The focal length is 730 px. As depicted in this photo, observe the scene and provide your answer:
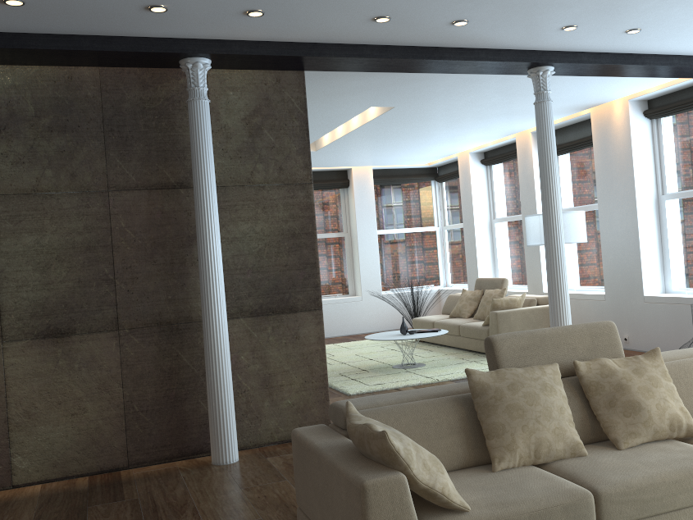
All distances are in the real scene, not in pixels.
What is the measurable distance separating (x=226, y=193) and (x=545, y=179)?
8.87 feet

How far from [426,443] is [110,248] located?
2.99 metres

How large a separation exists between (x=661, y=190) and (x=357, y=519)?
7.20m

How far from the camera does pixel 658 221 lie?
28.3 feet

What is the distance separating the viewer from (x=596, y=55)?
6.19 m

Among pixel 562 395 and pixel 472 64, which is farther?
pixel 472 64

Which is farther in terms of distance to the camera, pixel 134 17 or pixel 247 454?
pixel 247 454

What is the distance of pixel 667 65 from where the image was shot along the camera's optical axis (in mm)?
6451

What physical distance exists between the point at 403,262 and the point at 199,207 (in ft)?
28.9

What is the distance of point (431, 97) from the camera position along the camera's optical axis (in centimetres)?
755

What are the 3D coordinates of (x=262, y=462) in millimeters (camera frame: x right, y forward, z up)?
(-590, 5177, -1427)

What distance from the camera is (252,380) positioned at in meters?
5.59

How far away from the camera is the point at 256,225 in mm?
5623

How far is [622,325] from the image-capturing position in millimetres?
8908

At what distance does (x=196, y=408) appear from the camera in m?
5.45

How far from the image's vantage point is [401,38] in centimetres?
539

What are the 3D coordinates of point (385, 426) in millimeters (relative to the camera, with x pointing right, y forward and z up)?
(161, 2972, -680)

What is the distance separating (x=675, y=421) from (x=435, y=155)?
9.07m

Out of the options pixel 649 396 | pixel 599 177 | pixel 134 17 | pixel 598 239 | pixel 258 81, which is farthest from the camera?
pixel 598 239

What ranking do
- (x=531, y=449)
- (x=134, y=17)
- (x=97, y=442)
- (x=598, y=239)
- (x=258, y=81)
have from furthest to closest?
(x=598, y=239), (x=258, y=81), (x=97, y=442), (x=134, y=17), (x=531, y=449)

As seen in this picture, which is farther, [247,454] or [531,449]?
[247,454]

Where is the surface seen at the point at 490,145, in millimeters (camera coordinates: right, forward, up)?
(2289, 11517, 1825)

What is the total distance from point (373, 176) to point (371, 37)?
8186 millimetres
